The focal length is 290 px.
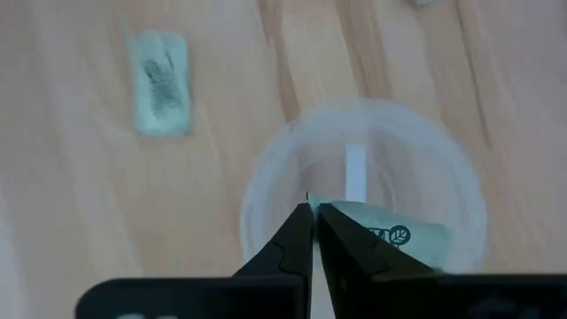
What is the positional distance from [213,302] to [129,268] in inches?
6.85

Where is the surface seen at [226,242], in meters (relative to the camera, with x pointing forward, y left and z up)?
(0.176, 0.037, -0.049)

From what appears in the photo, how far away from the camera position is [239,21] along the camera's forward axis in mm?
176

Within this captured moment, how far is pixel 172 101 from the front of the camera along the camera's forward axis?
17.3 cm

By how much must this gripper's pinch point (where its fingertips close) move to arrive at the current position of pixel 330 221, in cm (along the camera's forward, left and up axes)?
(-2.1, -0.4, 0.1)

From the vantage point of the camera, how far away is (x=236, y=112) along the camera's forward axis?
0.575 feet

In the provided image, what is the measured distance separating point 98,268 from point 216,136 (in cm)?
11.1

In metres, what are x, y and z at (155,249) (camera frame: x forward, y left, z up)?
(0.177, 0.081, -0.054)

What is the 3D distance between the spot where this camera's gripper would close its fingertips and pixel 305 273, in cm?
5.0

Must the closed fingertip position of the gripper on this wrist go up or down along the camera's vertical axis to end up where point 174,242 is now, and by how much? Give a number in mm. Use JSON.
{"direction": "down", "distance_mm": 30}

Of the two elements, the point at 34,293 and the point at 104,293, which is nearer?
the point at 104,293

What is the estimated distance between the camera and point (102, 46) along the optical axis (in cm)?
17.7

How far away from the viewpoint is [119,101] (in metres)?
0.177

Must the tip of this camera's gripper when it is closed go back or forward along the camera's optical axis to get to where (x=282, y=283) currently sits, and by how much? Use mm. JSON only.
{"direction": "back", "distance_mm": 75}

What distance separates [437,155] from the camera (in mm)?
173

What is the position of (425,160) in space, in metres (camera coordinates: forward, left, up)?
(0.173, -0.085, 0.001)

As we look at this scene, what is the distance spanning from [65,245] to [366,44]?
224 mm

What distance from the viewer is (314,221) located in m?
0.100

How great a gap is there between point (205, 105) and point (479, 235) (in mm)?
185

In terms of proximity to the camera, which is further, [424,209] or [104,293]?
[424,209]

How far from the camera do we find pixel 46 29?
0.582 feet

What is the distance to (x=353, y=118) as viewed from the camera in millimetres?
174

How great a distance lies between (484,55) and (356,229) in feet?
0.522

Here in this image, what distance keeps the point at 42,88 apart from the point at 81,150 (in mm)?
46
